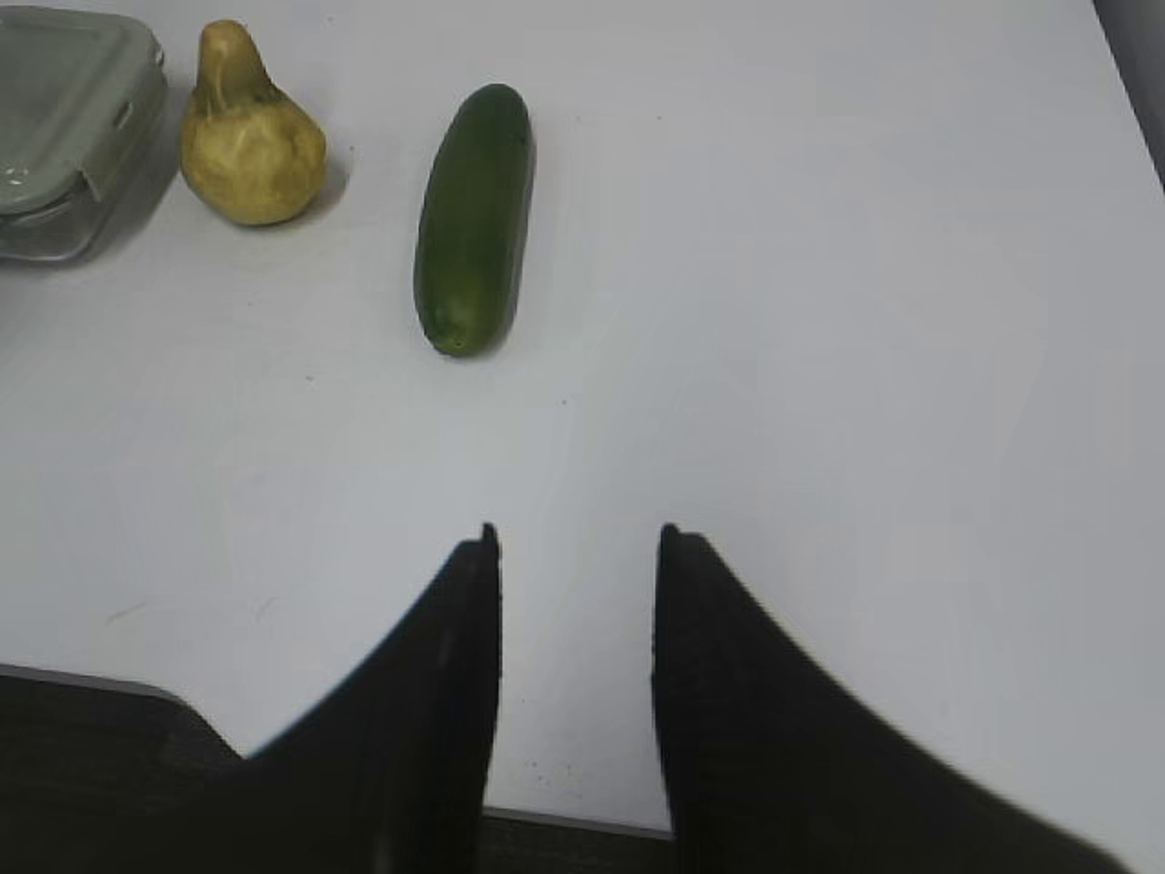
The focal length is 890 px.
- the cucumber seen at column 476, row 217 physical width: 5.4 cm
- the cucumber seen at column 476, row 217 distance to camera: 41.7 cm
